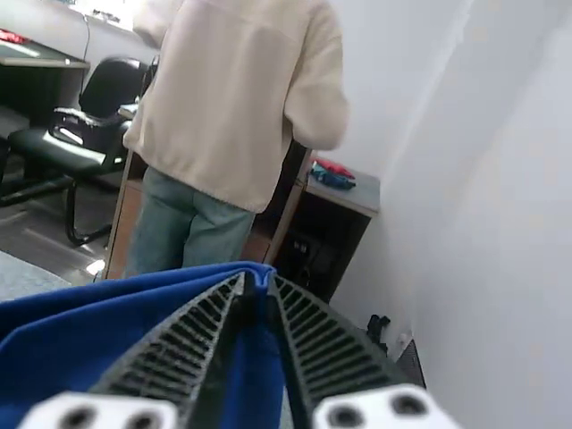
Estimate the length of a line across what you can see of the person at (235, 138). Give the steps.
True size ≈ 60.4 cm
Opposite edges: (125, 138), (342, 138)
Size in pixels = 342 − 125 = 217 px
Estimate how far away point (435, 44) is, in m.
1.808
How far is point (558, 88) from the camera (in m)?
0.969
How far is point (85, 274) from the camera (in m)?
1.699
